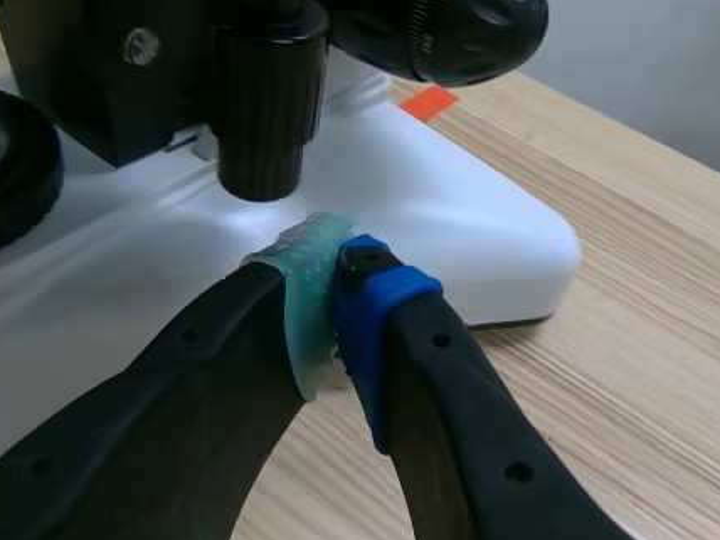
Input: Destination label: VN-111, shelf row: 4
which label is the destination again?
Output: The destination label is VN-111.
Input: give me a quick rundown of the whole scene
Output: Two black gripper fingers reach in from the bottom, one with a teal translucent pad and the other with a blue band, and their tips are close together. Ahead of them is a white base with black knobs and a black cylindrical part above it. It all sits on a light wood-grain surface with a bit of orange-red tape near the base and a plain grey area at top right.
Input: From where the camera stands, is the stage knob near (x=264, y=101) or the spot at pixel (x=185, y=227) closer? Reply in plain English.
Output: Should be the stage knob near (x=264, y=101).
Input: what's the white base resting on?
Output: The white base is resting on a light wood-grain surface.
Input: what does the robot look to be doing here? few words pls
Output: Working at a microscope-like instrument
